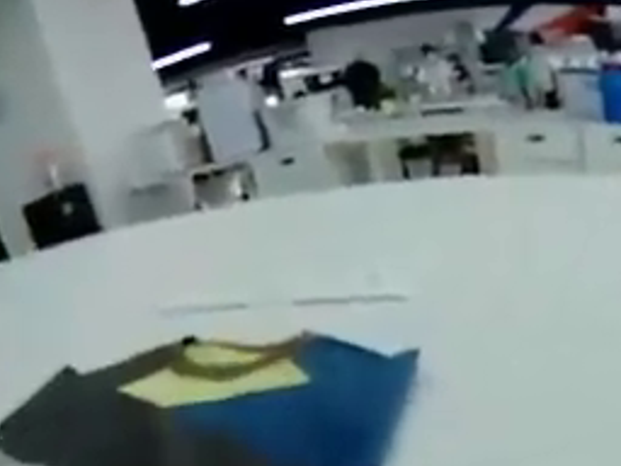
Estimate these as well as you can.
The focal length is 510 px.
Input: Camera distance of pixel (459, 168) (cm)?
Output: It's roughly 501.8 cm from the lens.
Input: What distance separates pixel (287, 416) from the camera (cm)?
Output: Somewhere near 31.4 cm.
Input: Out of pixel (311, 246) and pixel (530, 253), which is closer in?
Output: That's pixel (530, 253).
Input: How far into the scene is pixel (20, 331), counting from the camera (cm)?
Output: Approximately 66.9 cm.
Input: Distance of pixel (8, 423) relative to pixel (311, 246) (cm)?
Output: Best guess: 45.6 cm.
